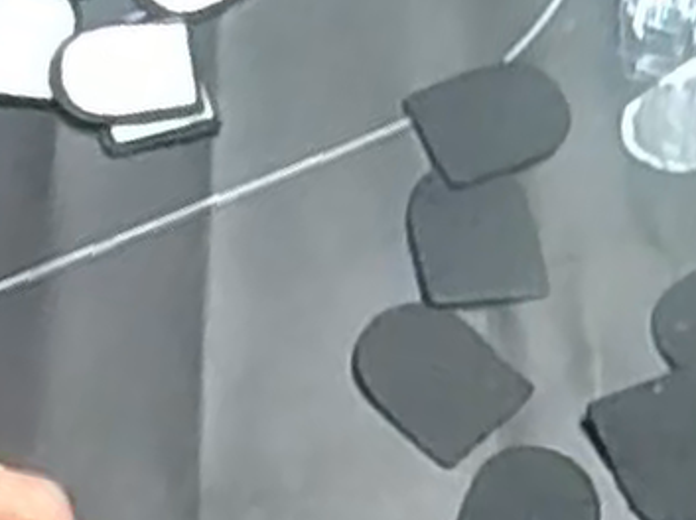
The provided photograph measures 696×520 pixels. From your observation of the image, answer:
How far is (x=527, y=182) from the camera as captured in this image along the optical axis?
0.343m

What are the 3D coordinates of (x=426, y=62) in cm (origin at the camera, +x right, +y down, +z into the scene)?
(1.8, -4.6, 35.3)

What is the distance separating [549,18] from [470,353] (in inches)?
3.51

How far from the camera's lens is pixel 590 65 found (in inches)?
14.10

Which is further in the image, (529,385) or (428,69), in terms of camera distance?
(428,69)

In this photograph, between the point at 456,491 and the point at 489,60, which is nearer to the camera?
the point at 456,491

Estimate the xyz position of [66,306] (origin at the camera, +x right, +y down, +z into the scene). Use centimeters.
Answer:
(-6.2, 1.0, 32.0)

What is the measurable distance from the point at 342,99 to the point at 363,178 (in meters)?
0.021

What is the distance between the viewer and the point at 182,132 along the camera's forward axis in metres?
0.340

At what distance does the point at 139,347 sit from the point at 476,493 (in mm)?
78

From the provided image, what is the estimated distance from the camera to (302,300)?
0.324 meters

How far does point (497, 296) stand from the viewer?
328 mm

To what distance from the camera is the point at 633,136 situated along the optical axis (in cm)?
34.9

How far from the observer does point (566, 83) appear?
1.164ft

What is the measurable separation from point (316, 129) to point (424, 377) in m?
0.065

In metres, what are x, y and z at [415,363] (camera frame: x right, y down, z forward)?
(0.014, 0.022, 0.320)

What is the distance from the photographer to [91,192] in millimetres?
332

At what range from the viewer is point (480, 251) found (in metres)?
0.333

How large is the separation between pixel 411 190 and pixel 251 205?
3.7cm

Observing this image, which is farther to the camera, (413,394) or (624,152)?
(624,152)

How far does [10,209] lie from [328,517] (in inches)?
3.93
